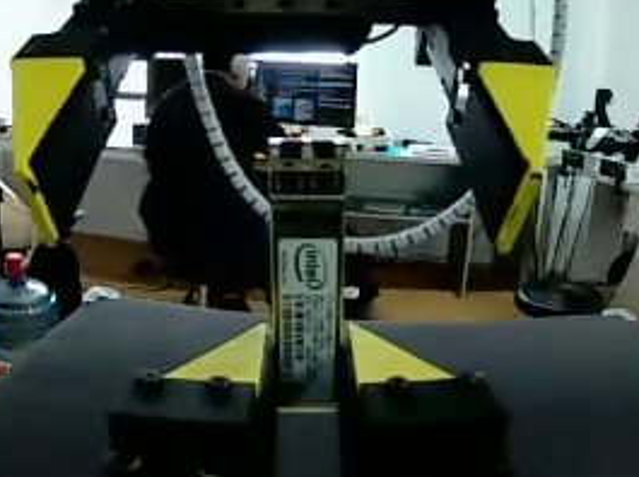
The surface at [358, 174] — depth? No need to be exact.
About 277 centimetres.
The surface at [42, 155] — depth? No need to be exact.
About 9 centimetres.
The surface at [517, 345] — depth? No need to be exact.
About 53 centimetres.
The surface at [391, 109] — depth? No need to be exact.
About 279 centimetres.
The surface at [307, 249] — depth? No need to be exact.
About 10 centimetres.
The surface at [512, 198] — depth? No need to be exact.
About 10 centimetres.
